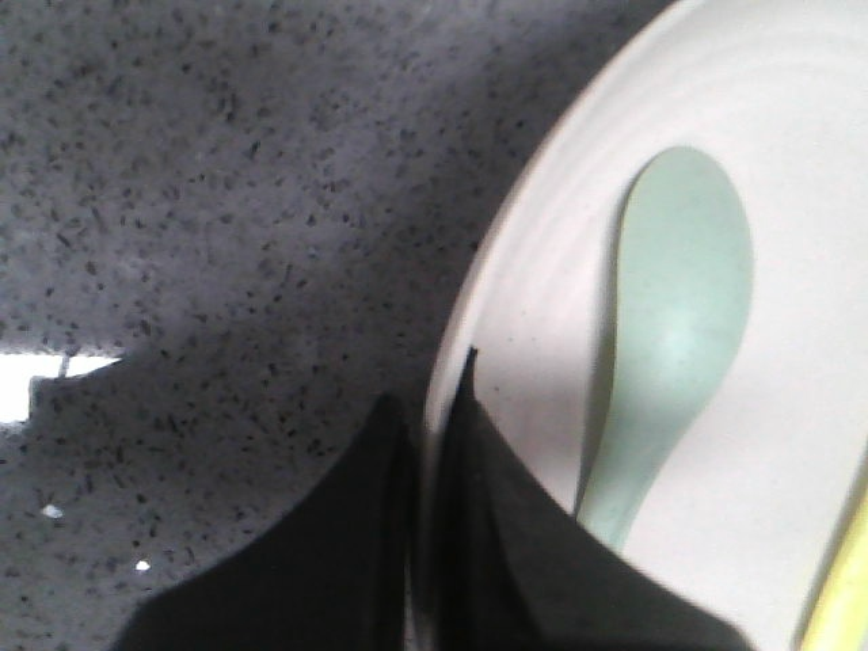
Depth of the spoon at (x=685, y=257) from the viewer?
6.6 inches

Can you estimate how long the spoon at (x=685, y=257) is?
3.4 inches

